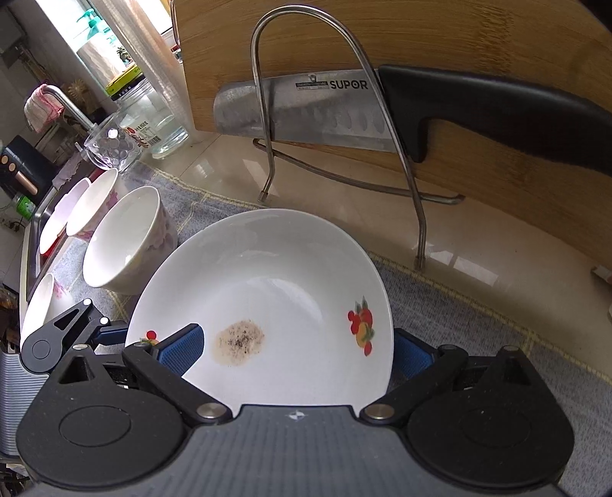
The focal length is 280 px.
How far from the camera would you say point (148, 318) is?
0.624 feet

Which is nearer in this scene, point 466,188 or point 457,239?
point 466,188

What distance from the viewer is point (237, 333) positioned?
18.1 centimetres

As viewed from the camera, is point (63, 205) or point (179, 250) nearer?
point (179, 250)

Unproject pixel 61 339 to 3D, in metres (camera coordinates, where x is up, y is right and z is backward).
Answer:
(-0.059, -0.180, -0.156)

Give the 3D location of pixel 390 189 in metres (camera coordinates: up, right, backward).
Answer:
(0.044, 0.056, -0.160)

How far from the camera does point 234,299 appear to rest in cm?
19.5

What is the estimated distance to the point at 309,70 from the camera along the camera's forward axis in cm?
13.2

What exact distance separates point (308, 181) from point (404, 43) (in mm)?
150

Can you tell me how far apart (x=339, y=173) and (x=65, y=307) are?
12.78 inches

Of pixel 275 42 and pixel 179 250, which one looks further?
pixel 179 250

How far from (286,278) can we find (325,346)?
2.06 inches

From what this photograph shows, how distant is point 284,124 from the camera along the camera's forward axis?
0.171m

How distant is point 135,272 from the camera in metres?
0.200

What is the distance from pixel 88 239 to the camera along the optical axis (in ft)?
0.953

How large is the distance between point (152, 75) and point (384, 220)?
332 mm

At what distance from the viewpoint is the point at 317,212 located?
0.214 m
